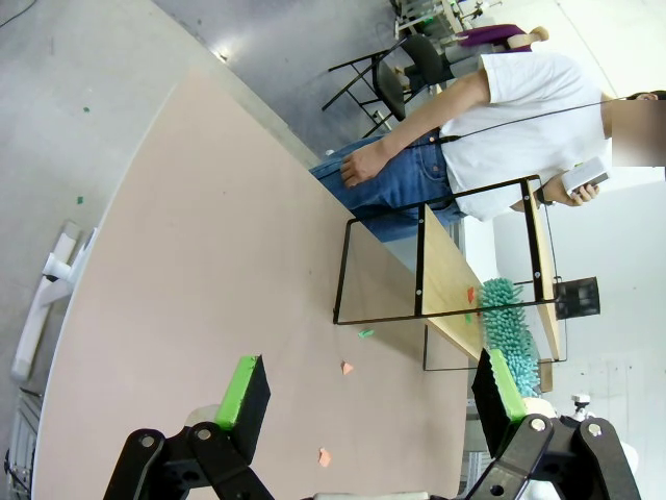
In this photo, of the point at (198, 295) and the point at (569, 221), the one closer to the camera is the point at (198, 295).
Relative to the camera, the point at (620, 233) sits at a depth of 90.1 inches.
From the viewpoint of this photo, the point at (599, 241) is 94.3 inches away.
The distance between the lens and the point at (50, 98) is 38.7 inches.
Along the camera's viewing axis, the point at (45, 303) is 33.7 inches out.
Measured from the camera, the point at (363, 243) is 30.0 inches away.
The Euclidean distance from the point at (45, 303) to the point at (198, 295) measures 31.5 inches.
